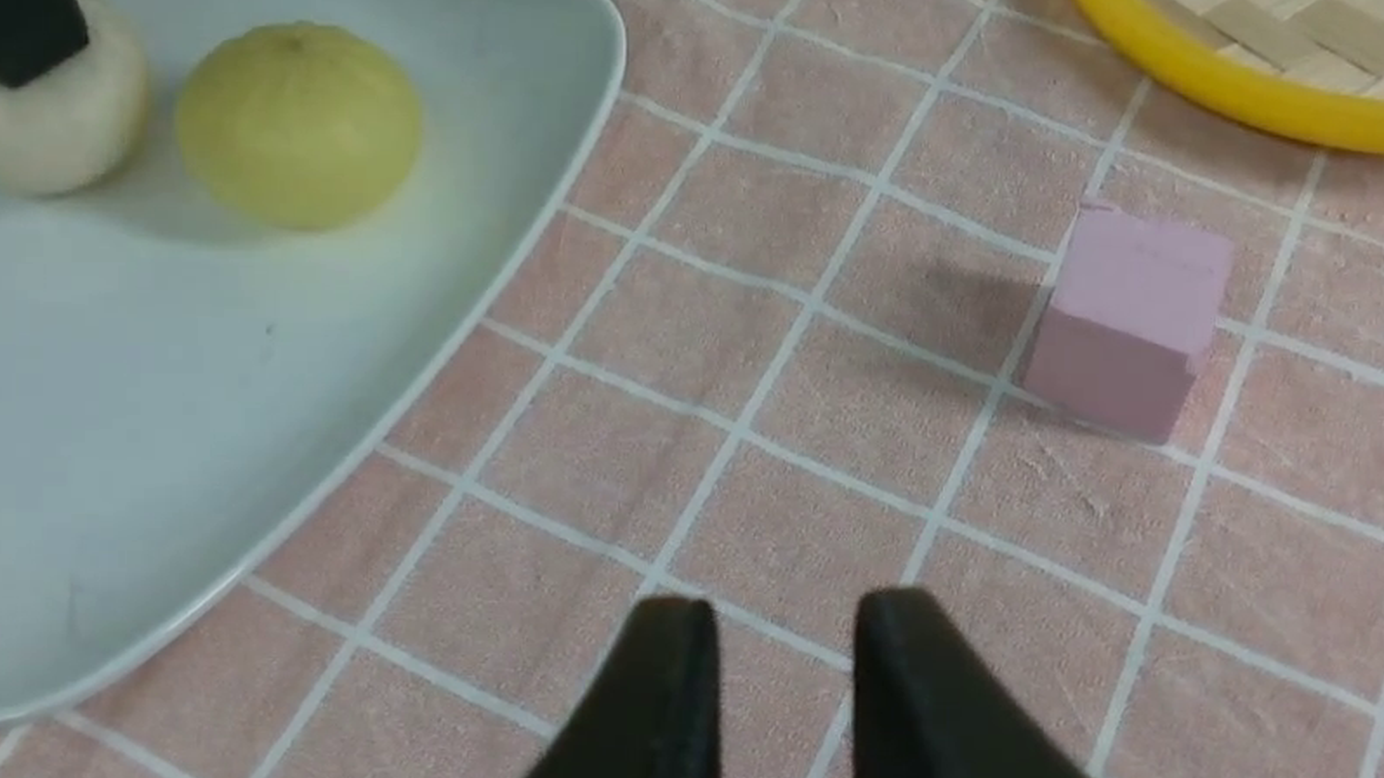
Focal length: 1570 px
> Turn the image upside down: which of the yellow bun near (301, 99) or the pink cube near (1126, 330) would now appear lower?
the yellow bun
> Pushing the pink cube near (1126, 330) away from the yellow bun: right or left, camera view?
right
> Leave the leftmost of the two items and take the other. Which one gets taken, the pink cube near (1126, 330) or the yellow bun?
the pink cube
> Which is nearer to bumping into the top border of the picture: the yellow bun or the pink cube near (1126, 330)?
the yellow bun
